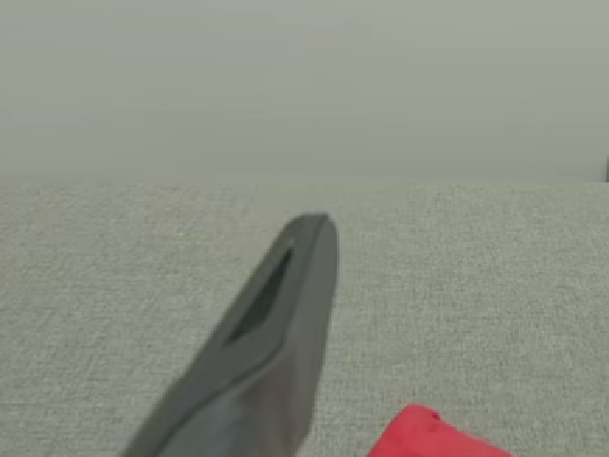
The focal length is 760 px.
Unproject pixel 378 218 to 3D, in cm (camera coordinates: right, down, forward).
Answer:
(3.8, -0.5, 39.8)

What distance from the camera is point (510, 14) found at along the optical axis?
2.236 feet

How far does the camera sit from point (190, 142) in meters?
0.81

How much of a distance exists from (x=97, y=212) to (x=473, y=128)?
0.43m

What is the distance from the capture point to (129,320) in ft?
1.10

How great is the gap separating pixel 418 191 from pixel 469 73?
337 mm

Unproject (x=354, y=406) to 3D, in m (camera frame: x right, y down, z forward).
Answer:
(0.019, 0.063, 0.279)

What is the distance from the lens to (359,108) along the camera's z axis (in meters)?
0.76

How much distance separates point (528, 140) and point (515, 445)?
0.54 metres

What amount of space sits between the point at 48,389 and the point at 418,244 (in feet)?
0.54

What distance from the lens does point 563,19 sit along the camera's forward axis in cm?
67.6

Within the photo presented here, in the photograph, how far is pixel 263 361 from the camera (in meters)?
0.08

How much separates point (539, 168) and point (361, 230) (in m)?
0.43

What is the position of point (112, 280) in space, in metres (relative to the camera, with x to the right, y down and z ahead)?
(-0.079, 0.022, 0.361)

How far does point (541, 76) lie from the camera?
0.71 meters

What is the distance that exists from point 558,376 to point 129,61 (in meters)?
0.59

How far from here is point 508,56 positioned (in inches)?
27.72

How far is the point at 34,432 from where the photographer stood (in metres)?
0.29
